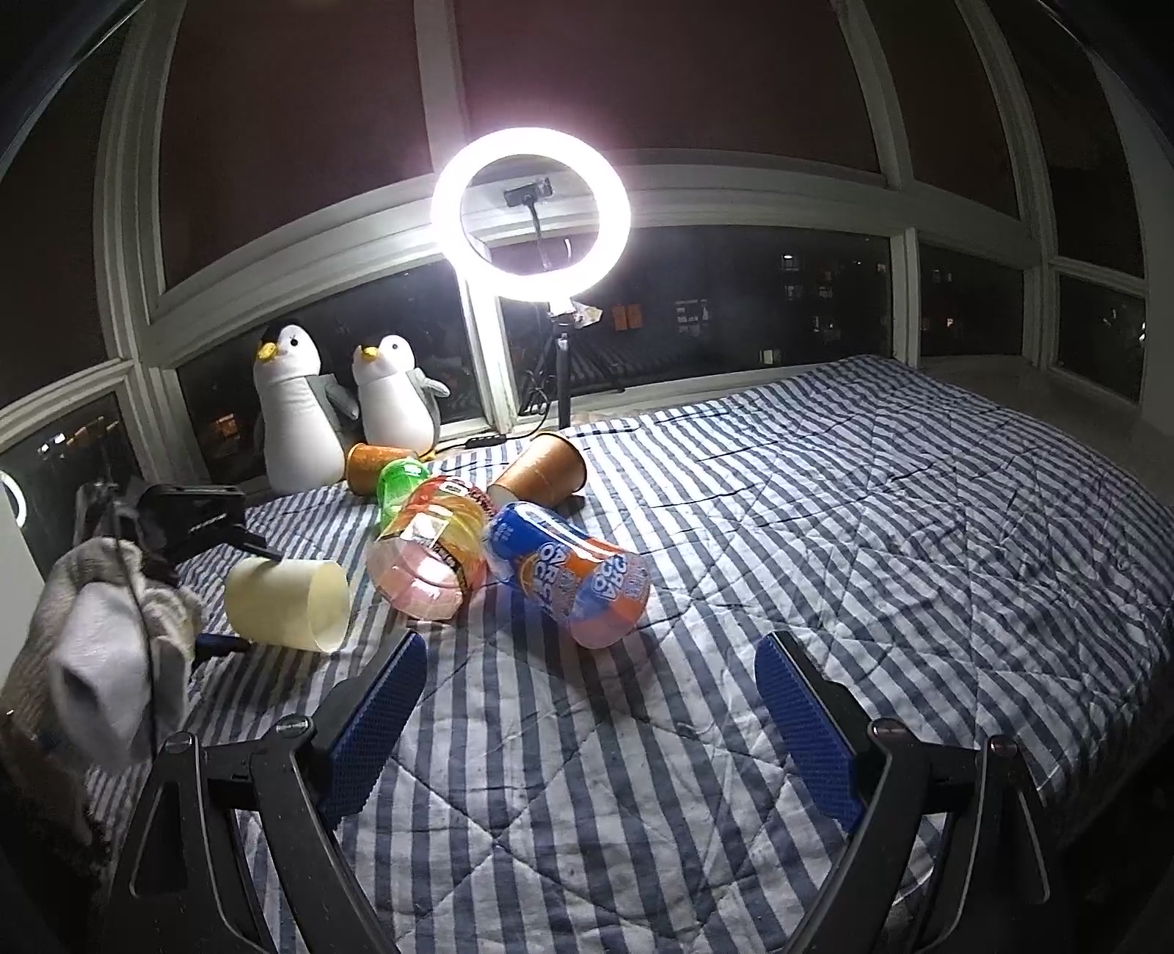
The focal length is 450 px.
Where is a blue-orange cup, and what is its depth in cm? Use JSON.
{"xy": [569, 572], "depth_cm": 26.8}
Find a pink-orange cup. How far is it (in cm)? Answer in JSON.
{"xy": [430, 562], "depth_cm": 30.6}
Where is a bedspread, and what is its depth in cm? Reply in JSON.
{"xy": [807, 550], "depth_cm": 33.5}
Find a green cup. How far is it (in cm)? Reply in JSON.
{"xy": [399, 480], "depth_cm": 44.7}
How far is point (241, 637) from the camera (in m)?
0.285
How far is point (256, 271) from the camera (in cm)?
53.3
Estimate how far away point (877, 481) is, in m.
0.403
